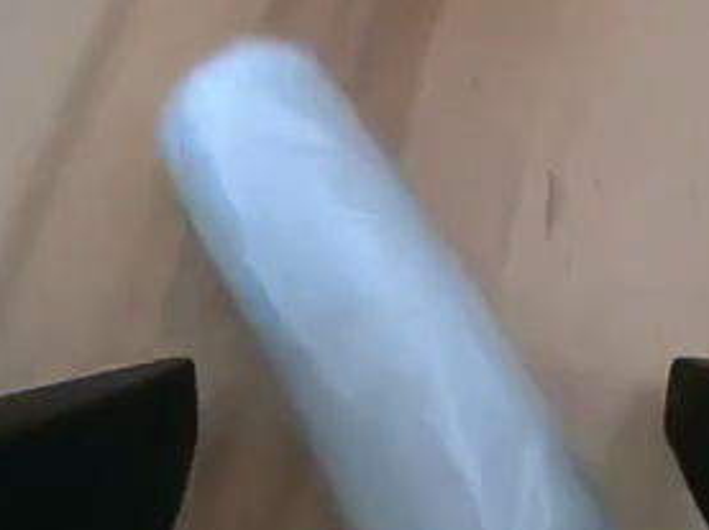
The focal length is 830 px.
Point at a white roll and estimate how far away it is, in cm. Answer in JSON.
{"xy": [387, 428], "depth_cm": 9.4}
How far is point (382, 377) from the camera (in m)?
0.10
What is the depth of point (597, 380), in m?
0.12
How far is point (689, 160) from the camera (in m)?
0.12
